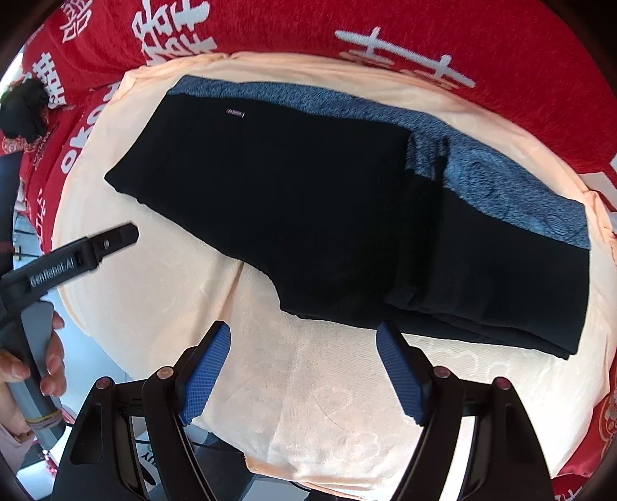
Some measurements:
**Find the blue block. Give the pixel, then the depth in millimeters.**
I can't tell, because I don't see any blue block.

**Is a peach cloth visible?**
Yes.

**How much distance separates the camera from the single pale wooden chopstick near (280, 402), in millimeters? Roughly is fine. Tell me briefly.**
I can't see the single pale wooden chopstick here.

**I'm wondering how far pixel (157, 338) is from pixel (461, 152). (Unit: millimeters) Roughly is fine. Tell me briefly.**
Going straight from pixel (461, 152) to pixel (157, 338) covers 345 mm.

**Not the pixel distance, the real one: how far is pixel (320, 262) from pixel (118, 199), in millimeters? Roughly is fine. Use a full sentence.**
Taking depth into account, pixel (320, 262) and pixel (118, 199) are 282 mm apart.

